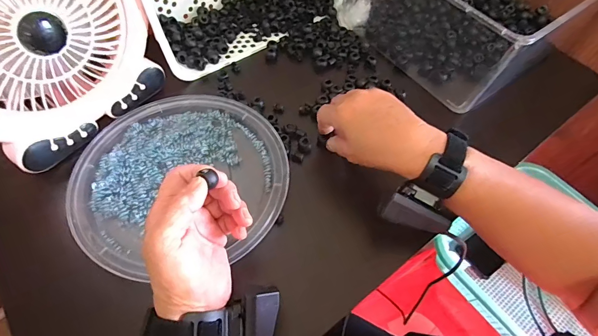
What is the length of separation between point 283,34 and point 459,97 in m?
0.281

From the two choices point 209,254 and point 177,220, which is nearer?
point 177,220

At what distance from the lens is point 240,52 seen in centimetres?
53.9

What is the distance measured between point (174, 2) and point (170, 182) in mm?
370

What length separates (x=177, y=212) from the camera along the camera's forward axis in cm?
25.6

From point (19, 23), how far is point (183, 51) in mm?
208

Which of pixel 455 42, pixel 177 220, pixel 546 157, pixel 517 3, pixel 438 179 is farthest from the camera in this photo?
pixel 546 157

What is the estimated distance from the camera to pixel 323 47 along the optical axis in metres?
0.539

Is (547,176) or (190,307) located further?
(547,176)

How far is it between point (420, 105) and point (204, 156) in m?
0.310

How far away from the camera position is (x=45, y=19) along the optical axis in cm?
33.8

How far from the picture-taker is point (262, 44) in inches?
21.59

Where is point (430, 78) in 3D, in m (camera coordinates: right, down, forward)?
(0.190, -0.130, 0.510)

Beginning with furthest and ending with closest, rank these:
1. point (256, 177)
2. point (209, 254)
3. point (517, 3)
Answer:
1. point (517, 3)
2. point (256, 177)
3. point (209, 254)

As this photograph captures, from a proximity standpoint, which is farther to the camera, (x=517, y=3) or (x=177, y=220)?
(x=517, y=3)

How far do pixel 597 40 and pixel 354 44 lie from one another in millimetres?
470

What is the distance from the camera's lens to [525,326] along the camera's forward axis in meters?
0.583

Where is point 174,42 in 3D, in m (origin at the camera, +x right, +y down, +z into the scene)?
(-0.181, -0.182, 0.509)

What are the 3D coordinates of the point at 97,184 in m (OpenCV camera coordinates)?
(-0.227, 0.018, 0.396)

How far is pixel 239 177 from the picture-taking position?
41.3 cm

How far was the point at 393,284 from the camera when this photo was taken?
758 mm

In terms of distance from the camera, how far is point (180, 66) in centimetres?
48.2

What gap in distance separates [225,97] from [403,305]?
1.818 ft
